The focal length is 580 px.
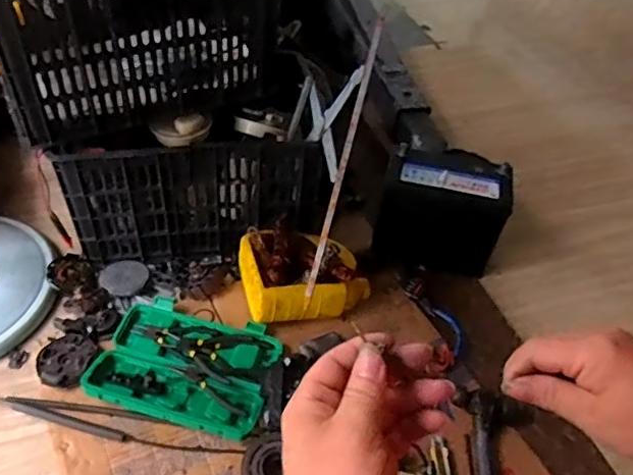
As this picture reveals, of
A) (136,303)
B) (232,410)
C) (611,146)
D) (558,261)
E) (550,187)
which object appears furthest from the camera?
(611,146)

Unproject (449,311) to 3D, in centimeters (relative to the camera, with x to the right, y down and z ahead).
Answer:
(25.4, 14.4, 113.4)

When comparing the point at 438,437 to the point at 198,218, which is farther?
the point at 198,218

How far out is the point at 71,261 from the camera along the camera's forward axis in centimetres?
113.0

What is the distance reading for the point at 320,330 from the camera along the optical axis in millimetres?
1053

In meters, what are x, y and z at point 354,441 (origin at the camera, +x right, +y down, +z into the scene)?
(0.019, 0.106, 0.295)

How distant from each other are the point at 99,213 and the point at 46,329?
0.239 m

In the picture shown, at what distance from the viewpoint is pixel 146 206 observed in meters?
1.080

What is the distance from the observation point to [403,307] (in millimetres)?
1137

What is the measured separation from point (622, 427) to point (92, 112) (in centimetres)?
90.3

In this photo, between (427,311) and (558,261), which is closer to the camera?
(427,311)

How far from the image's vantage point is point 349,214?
1387 mm

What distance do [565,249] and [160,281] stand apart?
35.19 inches

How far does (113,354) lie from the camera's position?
38.32 inches

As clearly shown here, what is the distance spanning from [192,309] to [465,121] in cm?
97.8

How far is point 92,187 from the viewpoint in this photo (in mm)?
1016

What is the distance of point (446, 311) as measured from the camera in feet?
3.683

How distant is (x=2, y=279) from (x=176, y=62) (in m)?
0.540

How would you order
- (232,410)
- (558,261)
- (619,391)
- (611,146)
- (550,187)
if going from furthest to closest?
(611,146)
(550,187)
(558,261)
(232,410)
(619,391)

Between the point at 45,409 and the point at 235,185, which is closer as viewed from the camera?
the point at 45,409

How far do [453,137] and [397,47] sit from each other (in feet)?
1.167

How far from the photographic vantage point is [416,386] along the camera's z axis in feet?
1.158

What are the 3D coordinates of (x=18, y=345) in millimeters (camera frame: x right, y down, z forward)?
(-549, 198, 1009)
